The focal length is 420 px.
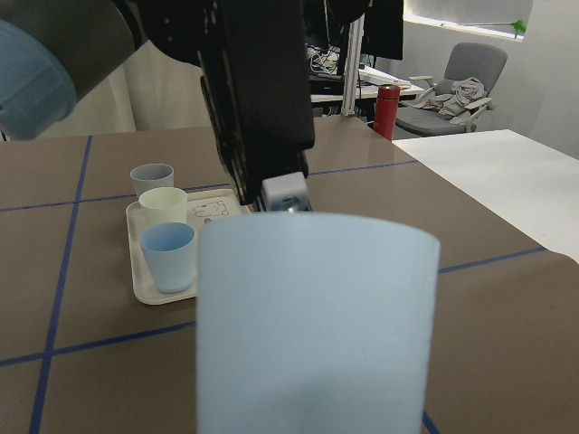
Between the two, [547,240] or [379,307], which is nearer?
[379,307]

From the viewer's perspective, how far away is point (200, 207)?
2.716ft

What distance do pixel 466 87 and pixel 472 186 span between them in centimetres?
182.5

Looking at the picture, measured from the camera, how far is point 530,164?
1.334 metres

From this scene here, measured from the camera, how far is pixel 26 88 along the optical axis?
0.228 metres

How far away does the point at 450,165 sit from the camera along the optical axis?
1.305 meters

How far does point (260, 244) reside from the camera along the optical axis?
0.375ft

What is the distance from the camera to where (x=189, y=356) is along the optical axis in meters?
0.518

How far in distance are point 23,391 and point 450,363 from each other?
501 millimetres

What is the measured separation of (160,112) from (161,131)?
2.049 feet

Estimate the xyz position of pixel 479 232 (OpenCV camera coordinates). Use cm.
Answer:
(35.4, 3.2, 78.5)

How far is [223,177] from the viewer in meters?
0.951

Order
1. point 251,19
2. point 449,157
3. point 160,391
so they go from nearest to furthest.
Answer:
1. point 251,19
2. point 160,391
3. point 449,157

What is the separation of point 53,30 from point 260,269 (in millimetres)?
194

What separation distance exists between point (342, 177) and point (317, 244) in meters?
0.874

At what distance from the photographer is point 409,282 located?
0.121 meters

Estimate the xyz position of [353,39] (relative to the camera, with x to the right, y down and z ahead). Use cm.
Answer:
(18.5, -52.0, 123.2)

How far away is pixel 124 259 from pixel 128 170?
13.82 inches

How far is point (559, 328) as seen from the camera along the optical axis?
1.891ft

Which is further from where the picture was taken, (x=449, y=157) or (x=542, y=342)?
(x=449, y=157)

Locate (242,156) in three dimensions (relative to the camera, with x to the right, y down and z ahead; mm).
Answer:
(-20, -25, 179)

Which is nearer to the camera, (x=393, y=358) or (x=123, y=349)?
(x=393, y=358)

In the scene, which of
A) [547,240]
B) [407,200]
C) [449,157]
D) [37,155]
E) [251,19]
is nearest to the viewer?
[251,19]
